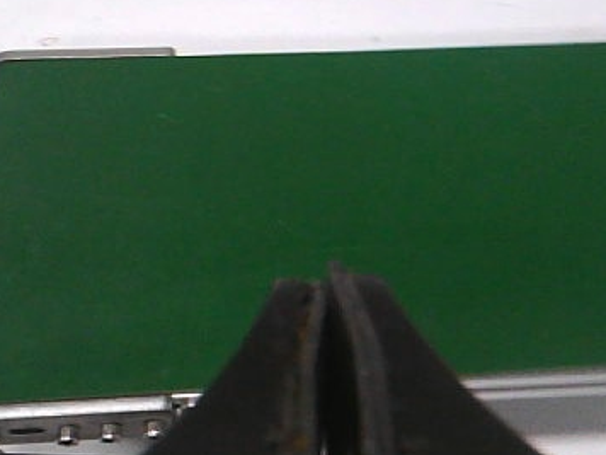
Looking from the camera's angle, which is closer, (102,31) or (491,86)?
(491,86)

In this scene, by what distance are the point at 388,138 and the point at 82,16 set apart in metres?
0.211

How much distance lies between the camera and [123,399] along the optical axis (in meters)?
0.286

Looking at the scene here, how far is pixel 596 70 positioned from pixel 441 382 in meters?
0.313

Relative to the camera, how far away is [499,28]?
18.37 inches

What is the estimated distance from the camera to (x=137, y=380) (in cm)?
29.0

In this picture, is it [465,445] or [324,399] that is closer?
[465,445]

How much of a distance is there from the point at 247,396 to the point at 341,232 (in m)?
0.238

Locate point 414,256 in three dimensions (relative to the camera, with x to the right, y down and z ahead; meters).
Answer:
(0.042, 0.011, 0.318)

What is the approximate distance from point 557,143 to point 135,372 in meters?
0.191

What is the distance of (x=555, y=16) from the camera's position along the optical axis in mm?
473

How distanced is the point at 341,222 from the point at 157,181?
0.243ft

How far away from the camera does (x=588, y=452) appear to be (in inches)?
13.99

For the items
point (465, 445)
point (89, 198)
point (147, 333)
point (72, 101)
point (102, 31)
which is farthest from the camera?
point (102, 31)

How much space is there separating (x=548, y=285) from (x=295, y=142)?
4.47 inches

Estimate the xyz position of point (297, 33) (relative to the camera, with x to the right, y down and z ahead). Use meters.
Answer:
(-0.003, -0.108, 0.458)

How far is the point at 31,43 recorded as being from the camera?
446 millimetres

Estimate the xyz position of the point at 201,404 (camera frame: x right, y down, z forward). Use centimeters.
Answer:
(-1.0, 1.7, 8.4)

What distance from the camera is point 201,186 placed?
329 mm

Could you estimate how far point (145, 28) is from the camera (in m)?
0.455

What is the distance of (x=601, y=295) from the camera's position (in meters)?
0.312

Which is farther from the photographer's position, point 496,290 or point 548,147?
point 548,147

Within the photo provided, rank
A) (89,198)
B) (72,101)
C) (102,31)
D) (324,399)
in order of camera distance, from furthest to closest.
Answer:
(102,31), (72,101), (89,198), (324,399)
